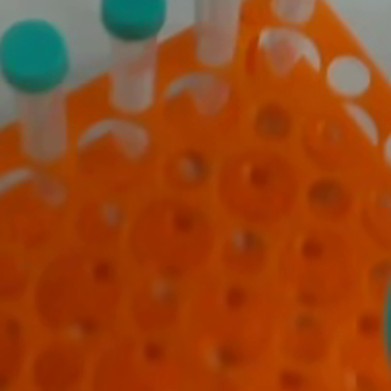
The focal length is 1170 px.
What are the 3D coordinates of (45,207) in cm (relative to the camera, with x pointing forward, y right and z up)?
(41.9, -5.3, -0.4)

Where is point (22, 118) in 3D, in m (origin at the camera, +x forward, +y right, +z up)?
(0.385, -0.057, 0.025)

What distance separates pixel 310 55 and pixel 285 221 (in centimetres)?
7.5

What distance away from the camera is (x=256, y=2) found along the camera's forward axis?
0.451 meters

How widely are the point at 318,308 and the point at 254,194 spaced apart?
4.8cm

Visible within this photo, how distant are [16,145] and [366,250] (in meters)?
0.131

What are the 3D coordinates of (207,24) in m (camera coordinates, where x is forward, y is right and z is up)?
(0.411, 0.004, 0.060)

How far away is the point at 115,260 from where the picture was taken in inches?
16.38

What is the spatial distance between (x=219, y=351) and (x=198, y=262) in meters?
0.032

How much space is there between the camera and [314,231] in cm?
42.5

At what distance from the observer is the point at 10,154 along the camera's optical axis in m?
0.412

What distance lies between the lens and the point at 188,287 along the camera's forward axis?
41.4 centimetres

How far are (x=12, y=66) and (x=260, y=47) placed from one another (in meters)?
0.127

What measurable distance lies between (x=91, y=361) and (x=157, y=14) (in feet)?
0.390

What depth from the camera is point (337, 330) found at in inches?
16.21

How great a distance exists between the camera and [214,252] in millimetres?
420

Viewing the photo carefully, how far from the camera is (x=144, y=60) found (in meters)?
0.391

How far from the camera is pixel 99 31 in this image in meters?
0.487
